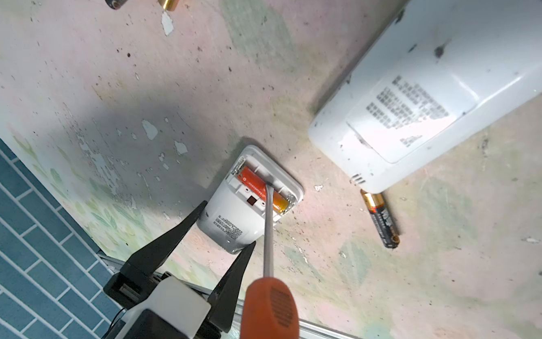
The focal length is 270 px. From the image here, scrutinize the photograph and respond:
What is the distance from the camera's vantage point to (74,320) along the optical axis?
63.1 centimetres

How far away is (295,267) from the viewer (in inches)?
10.28

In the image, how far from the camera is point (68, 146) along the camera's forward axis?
0.376 m

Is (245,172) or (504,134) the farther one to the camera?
(245,172)

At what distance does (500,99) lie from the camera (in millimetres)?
104

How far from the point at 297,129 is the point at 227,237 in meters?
0.129

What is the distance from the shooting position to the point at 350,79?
0.129 metres

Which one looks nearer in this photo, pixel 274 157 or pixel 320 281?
pixel 274 157

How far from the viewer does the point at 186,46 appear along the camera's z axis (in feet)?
0.603

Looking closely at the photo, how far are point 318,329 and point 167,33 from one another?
311 millimetres

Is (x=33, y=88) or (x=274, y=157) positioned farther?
(x=33, y=88)

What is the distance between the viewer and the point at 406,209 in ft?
0.549

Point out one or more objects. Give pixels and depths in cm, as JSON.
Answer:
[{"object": "bigger remote", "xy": [449, 72], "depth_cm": 10.7}]

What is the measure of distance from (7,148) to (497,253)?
0.807m

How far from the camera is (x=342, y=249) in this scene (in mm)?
214

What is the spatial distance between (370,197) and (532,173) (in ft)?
0.230

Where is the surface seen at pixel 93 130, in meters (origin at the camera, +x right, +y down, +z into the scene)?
(-0.200, -0.040, 0.311)

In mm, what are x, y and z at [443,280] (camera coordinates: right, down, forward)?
(116, 70, 182)
